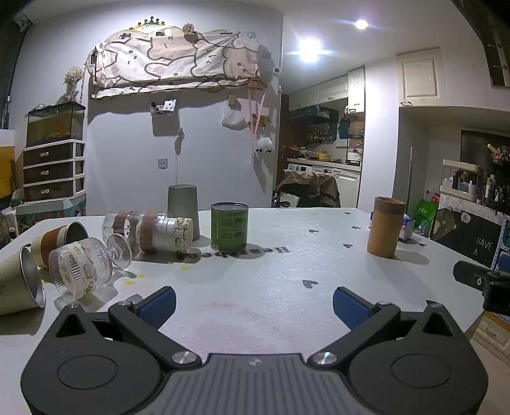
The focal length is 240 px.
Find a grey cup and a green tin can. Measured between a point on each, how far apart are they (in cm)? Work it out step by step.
Grey cup: at (184, 207), depth ≈ 48.0 cm
Green tin can: at (229, 226), depth ≈ 43.9 cm
Offset across the image ≈ 10.8 cm
Depth offset = 48.0 - 43.9 = 4.1 cm
Total distance = √(offset across the image² + depth offset²) = √(10.8² + 4.1²) = 11.6 cm
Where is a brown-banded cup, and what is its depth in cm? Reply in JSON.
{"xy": [59, 239], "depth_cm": 28.1}
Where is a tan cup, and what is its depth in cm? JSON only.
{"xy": [384, 231], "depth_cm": 45.0}
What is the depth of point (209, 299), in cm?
30.6
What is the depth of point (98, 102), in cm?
96.3
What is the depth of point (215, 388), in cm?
4.8
